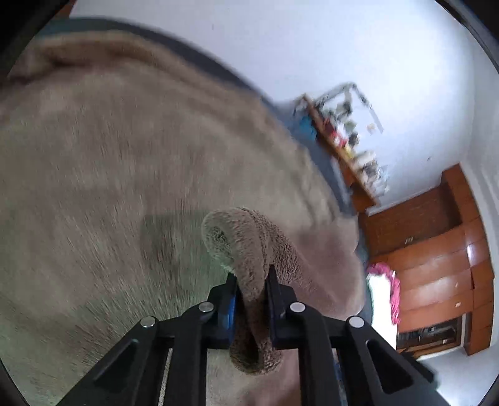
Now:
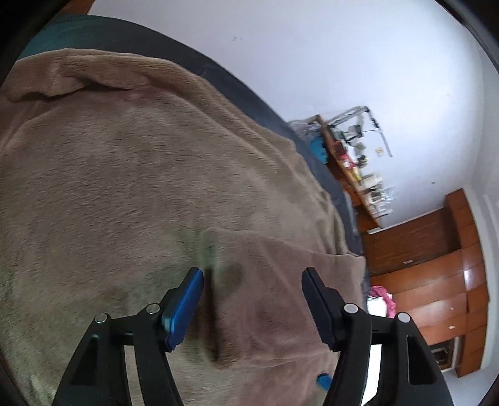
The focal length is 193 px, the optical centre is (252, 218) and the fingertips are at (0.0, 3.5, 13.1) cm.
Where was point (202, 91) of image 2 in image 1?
[161, 57]
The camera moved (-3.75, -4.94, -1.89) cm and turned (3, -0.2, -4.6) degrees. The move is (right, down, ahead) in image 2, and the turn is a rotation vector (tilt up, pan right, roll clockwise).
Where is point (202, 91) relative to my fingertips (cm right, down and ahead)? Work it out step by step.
In image 1: (161, 57)
Lens distortion: too large to triangulate
Depth ≈ 17.7 cm
Right of the camera ≈ -5.7 cm
Down from the camera ≈ -14.3 cm
Offset = (right, down, depth) − fingertips = (-5.7, -14.3, 17.7) − (0.0, 3.5, 13.1) = (-5.7, -17.8, 4.6) cm
Between the fingers? no
